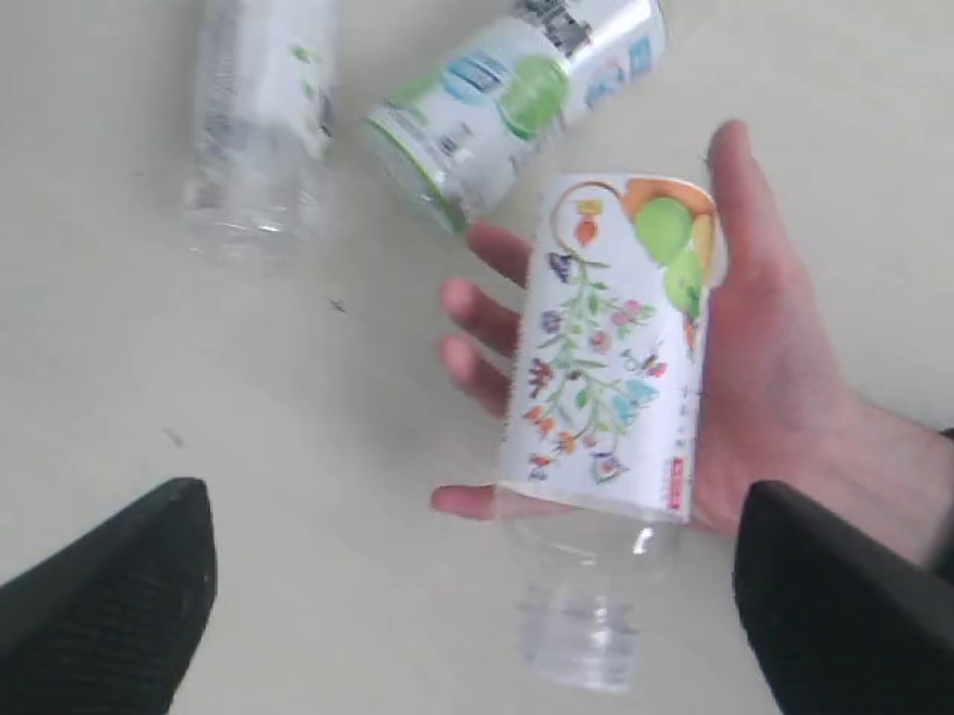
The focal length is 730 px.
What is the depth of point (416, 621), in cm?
34.4
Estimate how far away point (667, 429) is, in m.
0.20
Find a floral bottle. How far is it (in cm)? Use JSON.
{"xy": [604, 359], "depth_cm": 20.6}
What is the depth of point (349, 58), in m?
0.42
